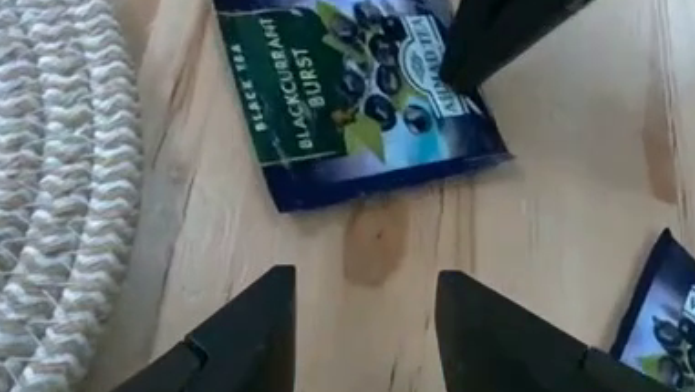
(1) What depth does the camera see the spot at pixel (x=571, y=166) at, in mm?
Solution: 186 millimetres
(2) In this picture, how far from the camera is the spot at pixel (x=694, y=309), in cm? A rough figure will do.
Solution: 18 centimetres
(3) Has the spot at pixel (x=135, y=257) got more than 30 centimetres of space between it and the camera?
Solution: No
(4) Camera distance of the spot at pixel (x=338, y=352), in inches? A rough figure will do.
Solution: 5 inches
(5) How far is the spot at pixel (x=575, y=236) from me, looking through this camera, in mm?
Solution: 178 millimetres
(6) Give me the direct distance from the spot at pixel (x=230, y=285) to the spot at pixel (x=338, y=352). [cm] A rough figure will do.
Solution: 3 centimetres
